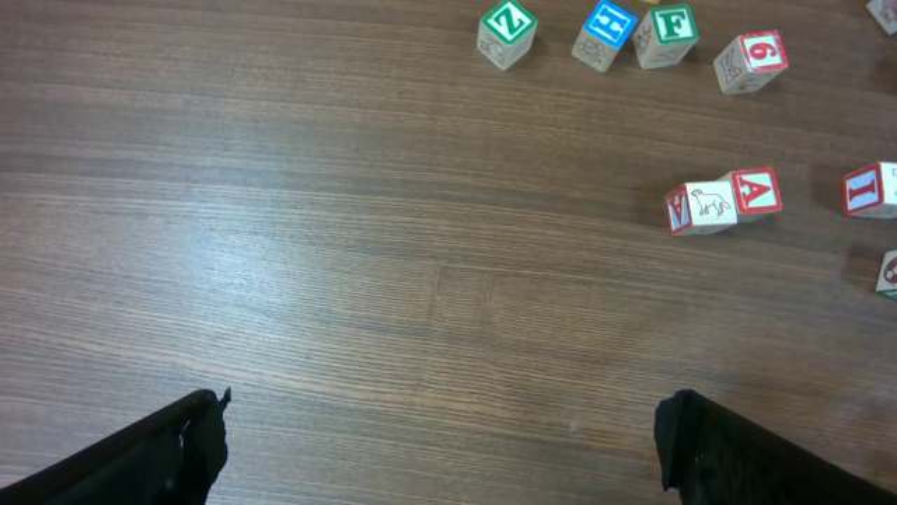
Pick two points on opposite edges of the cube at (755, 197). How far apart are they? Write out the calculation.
Real size ≈ 3.3 cm
Edges: (745, 169), (763, 217)
Apparent size = √((763 − 745)² + (217 − 169)²) = 51 px
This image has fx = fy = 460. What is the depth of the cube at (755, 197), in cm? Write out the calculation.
Depth = focal length × real size / apparent size = 460 × 3.3 / 51 = 29.8 cm
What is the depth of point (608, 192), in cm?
32.7
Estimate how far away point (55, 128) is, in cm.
33.6
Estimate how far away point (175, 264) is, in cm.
31.5
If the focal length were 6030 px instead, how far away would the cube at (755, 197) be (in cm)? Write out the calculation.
Depth = focal length × real size / apparent size = 6030 × 3.3 / 51 = 390.2 cm
